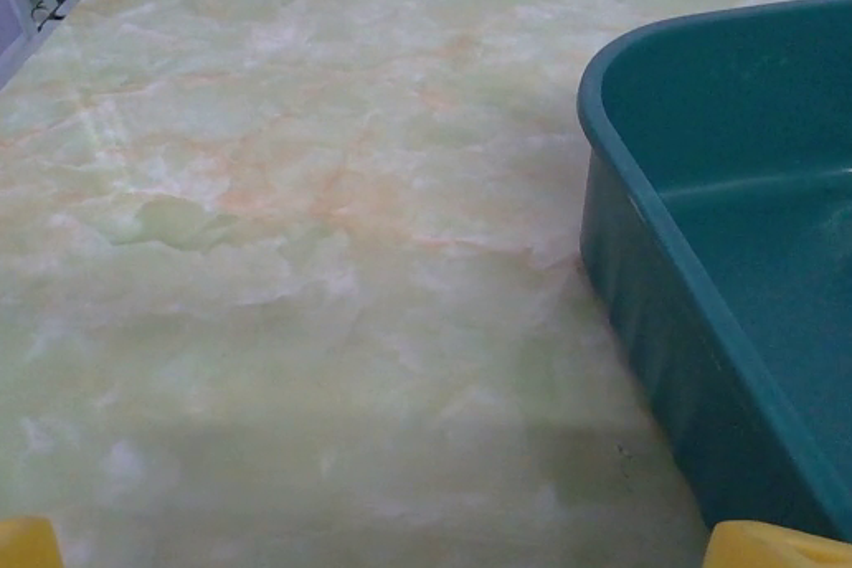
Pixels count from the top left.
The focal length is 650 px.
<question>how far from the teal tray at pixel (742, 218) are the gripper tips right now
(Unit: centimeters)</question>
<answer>19.3</answer>
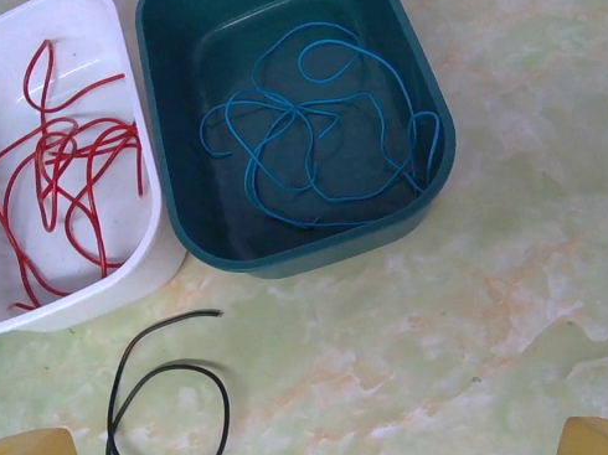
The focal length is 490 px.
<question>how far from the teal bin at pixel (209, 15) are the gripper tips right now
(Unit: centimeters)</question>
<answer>36.7</answer>
